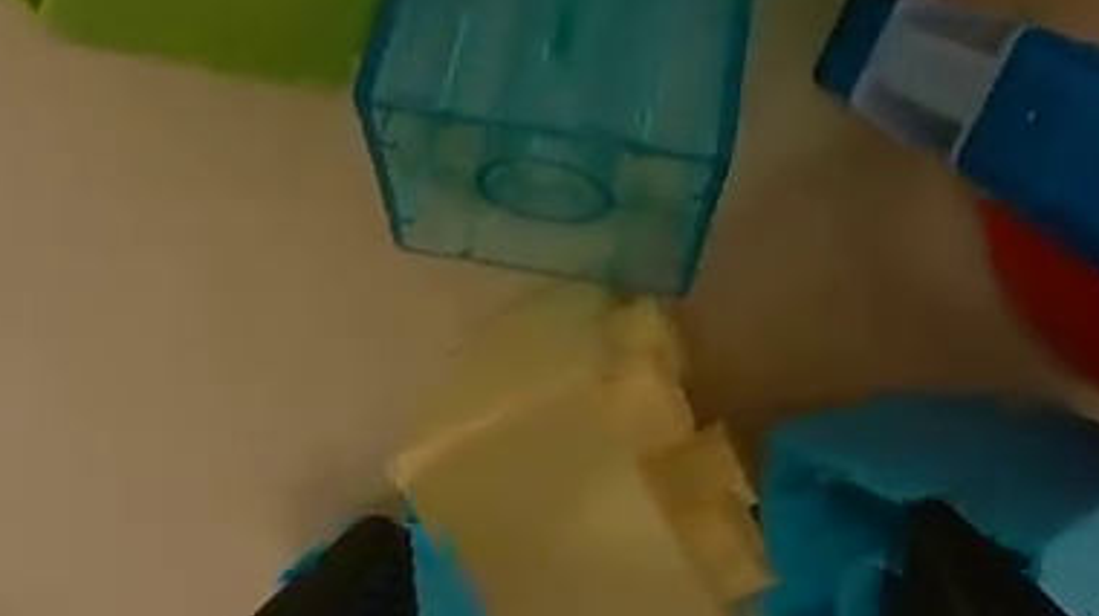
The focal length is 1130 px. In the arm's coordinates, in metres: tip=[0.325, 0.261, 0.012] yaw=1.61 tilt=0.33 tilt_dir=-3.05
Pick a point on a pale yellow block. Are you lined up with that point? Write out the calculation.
Pale yellow block: pixel (594, 602)
Where the gripper would land: (656, 540)
Error right in the picture ≈ -0.005 m
Error up in the picture ≈ -0.007 m
Picture right, in the arm's axes = (cos(yaw), sin(yaw)) = (cos(1.61), sin(1.61)) = (-0.039, 0.999)
Picture up, in the arm's axes = (-sin(yaw), cos(yaw)) = (-0.999, -0.039)
Move = error right × picture right + error up × picture up = -0.005 × (-0.039, 0.999) + (-0.007) × (-0.999, -0.039) = (0.007, -0.005) m
New position = tip + move = (0.325, 0.261) + (0.007, -0.005) = (0.332, 0.256) m
Distance to move = √(0.007² + (-0.005)²) = 0.009 m
Lined up (within 0.02 m)? 0.009 < 0.02, so yes
